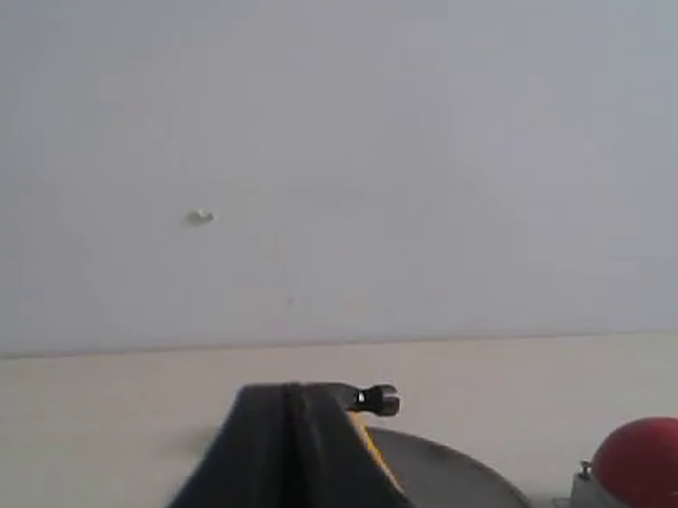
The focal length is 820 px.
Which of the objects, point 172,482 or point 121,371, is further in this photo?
point 121,371

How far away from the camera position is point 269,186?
2.266ft

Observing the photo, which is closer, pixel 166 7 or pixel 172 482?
pixel 172 482

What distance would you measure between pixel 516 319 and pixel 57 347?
433 mm

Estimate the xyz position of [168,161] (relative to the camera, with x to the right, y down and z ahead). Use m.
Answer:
(-0.137, -0.074, 0.655)

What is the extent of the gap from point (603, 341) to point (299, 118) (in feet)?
1.317

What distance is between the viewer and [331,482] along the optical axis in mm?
89

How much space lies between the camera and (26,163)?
618mm

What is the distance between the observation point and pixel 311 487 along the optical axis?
0.290 ft

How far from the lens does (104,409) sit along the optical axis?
60.8 centimetres

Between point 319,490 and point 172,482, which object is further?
point 172,482

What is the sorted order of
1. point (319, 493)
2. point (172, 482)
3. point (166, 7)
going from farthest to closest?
point (166, 7), point (172, 482), point (319, 493)

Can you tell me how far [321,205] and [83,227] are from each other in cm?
20.1

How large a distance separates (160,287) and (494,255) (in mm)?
315

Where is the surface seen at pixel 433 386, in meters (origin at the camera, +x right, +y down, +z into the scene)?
(0.080, 0.112, 0.710)

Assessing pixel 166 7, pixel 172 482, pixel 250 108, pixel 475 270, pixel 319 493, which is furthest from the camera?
pixel 475 270

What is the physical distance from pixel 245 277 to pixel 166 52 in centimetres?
20.3

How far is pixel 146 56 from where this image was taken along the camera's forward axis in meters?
0.620

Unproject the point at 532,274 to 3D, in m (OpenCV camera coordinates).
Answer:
(0.186, 0.019, 0.815)

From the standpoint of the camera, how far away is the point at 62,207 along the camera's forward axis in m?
0.639

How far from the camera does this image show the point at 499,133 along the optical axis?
29.37 inches

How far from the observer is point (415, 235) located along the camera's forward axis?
2.474 feet

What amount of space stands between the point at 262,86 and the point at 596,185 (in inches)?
13.52
